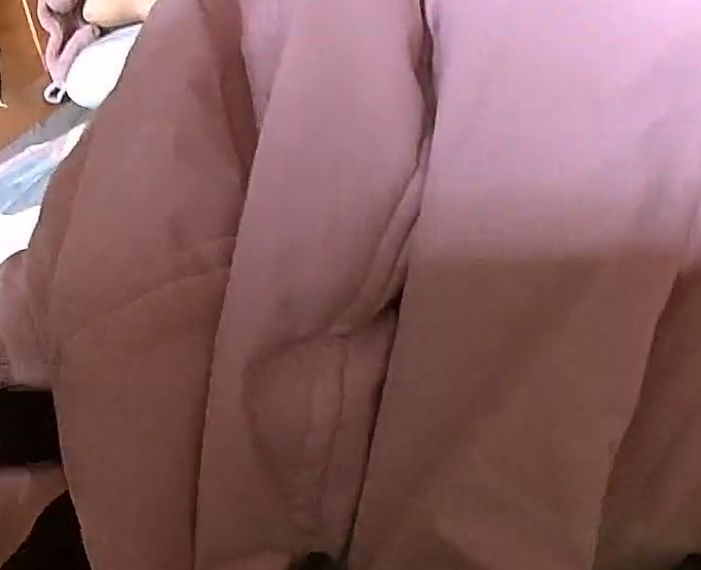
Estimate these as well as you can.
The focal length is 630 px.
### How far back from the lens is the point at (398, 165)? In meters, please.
0.132

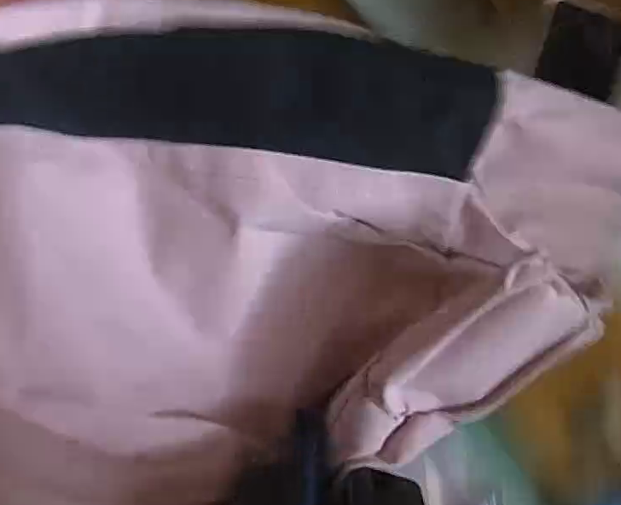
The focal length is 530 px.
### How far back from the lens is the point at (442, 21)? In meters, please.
1.549

